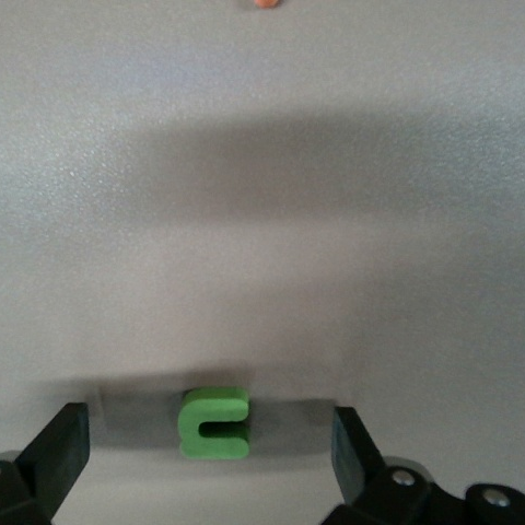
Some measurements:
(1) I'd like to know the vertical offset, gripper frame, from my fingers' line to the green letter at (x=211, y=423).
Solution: 0.3 inches up.
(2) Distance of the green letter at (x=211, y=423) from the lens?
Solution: About 5.9 inches.
